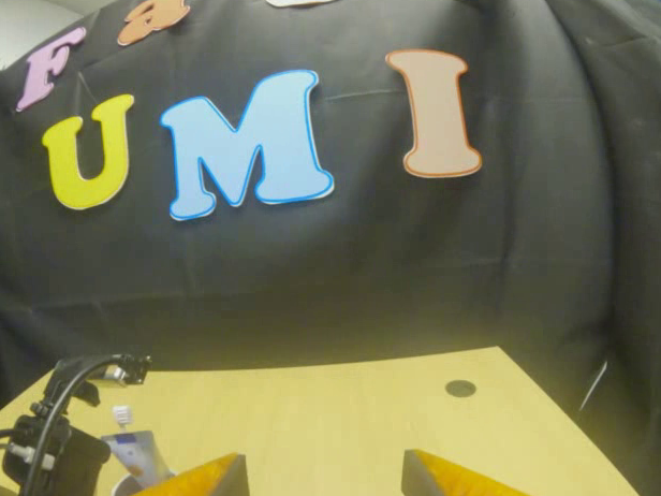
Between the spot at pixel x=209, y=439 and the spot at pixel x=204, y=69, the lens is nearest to the spot at pixel x=209, y=439.
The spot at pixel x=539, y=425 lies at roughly 36.7 cm from the camera.
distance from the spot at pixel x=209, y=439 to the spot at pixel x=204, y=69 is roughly 84.0 cm
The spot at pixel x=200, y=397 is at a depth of 55.9 cm.
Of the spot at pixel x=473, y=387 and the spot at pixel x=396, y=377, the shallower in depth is the spot at pixel x=473, y=387.
